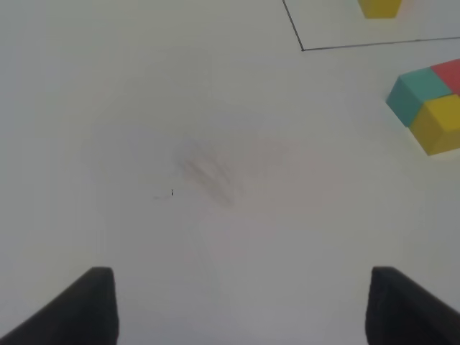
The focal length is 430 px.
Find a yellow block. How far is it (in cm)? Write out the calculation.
Position in the image: (435, 127)
Opposite edges: (434, 99), (434, 153)
Size in the image = 153 - 99 = 54 px
True size ~ 5.4 cm
Distance from the camera = focal length * true size / size in the image = 430 * 5.4 / 54 = 43.0 cm
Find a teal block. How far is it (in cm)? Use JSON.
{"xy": [419, 86], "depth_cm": 45.6}
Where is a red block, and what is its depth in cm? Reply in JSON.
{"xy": [448, 71], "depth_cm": 46.4}
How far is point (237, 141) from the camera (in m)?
0.447
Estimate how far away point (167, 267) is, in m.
0.365
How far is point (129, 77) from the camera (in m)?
0.488
